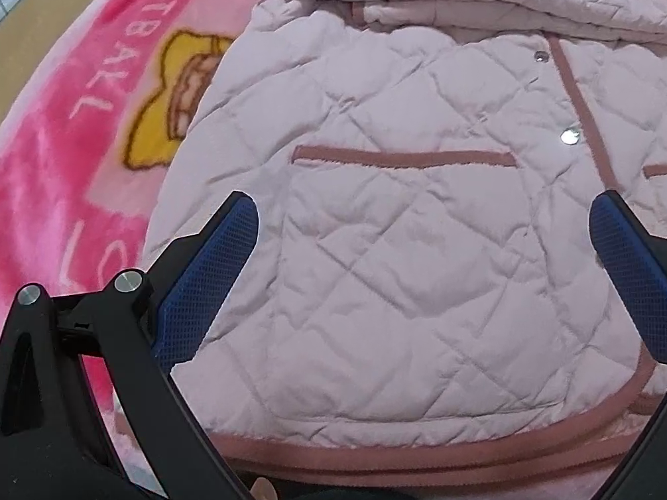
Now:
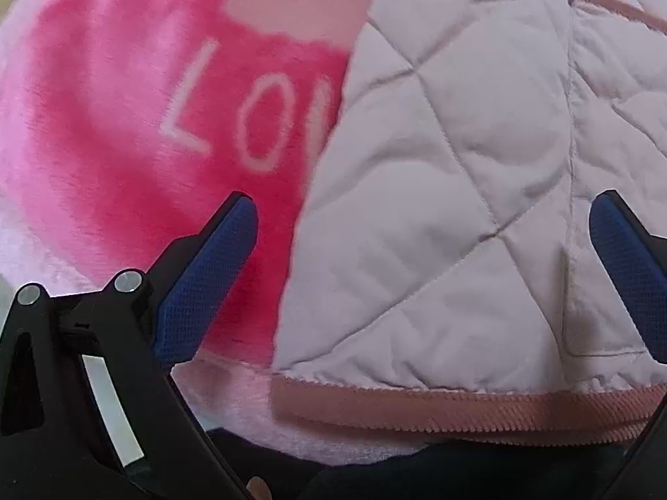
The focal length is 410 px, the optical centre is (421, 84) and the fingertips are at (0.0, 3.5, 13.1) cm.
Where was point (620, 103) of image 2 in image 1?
[320, 239]
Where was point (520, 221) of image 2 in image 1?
[234, 330]
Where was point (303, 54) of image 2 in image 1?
[131, 226]
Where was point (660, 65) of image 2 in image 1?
[359, 200]
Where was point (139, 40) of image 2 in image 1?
[42, 221]
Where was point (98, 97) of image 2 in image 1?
[24, 261]
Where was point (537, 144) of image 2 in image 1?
[243, 280]
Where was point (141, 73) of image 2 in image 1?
[45, 245]
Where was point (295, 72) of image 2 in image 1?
[126, 239]
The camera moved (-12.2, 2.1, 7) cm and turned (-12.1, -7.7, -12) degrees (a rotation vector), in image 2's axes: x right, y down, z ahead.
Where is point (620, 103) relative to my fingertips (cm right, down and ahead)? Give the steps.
Same point in image 1: (320, 239)
Lens distortion: too large to triangulate
Depth by eye ≈ 15.6 cm
Right of the camera ≈ 8.3 cm
Down from the camera ≈ 0.8 cm
From the fingertips = (right, down, depth) - fingertips = (8.3, 0.8, 15.6) - (0.0, 3.5, 13.1) = (8.3, -2.7, 2.5) cm
Between the fingers? no
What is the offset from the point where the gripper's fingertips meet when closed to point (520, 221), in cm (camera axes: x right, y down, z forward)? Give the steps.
Same point in image 1: (234, 330)
Lens distortion: too large to triangulate
Depth by eye ≈ 12.4 cm
Right of the camera ≈ 3.2 cm
Down from the camera ≈ 4.4 cm
From the fingertips = (right, down, depth) - fingertips = (3.2, 4.4, 12.4) - (0.0, 3.5, 13.1) = (3.2, 0.9, -0.7) cm
Between the fingers? maybe
